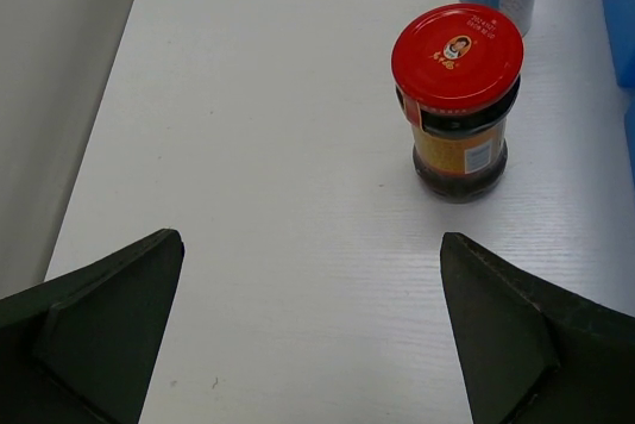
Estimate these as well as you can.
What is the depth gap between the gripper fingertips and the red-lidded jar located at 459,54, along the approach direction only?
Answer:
Around 0.121 m to go.
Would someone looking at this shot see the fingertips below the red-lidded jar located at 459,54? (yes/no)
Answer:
Yes.
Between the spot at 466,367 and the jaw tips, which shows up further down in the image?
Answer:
In the image, the spot at 466,367 appears further down.
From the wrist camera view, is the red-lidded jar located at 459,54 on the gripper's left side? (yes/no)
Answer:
no
